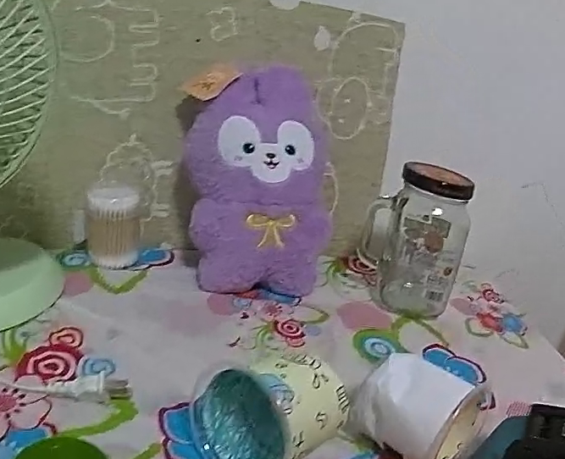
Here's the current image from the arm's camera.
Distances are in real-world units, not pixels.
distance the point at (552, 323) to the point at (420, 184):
50.3 centimetres
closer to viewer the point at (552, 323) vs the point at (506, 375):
The point at (506, 375)
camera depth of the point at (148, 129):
52.2 centimetres
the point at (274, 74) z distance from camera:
51.4 centimetres
